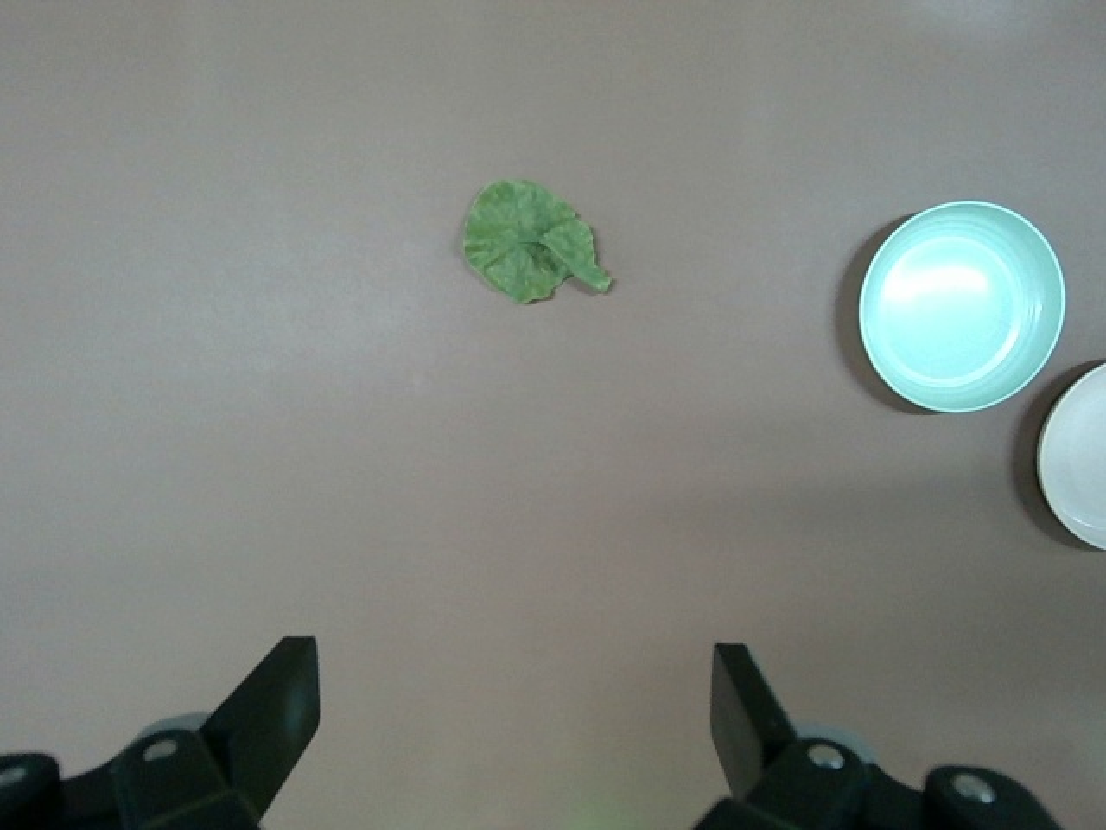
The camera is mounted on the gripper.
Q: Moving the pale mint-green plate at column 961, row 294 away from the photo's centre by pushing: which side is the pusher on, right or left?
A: left
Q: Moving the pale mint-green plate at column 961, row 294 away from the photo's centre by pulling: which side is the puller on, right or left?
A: right
